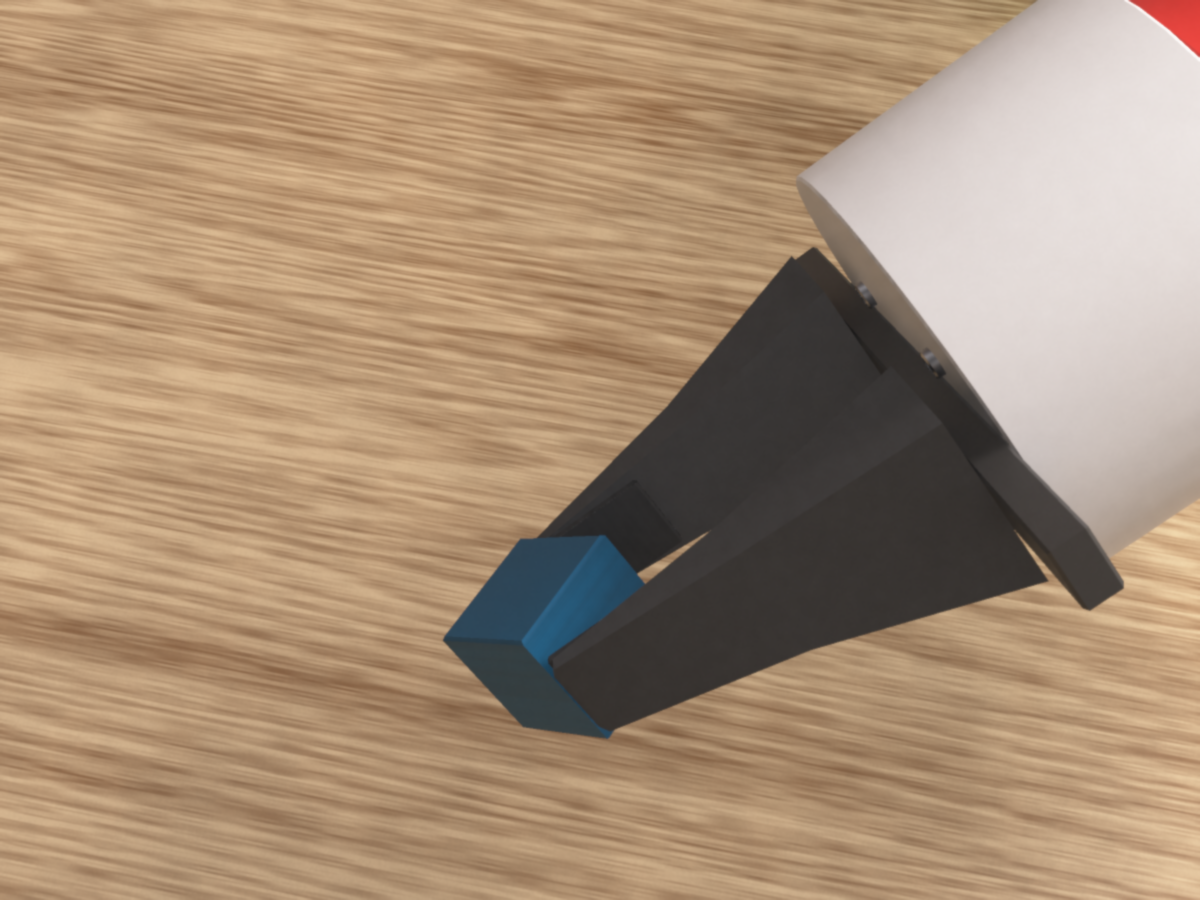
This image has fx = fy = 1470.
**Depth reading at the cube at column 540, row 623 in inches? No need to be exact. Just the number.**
9

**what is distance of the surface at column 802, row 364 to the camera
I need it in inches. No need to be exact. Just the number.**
10

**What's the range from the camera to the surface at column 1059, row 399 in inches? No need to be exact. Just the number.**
8

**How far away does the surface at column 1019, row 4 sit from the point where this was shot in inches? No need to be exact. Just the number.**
24

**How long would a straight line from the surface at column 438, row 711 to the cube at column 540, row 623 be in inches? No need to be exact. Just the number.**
9

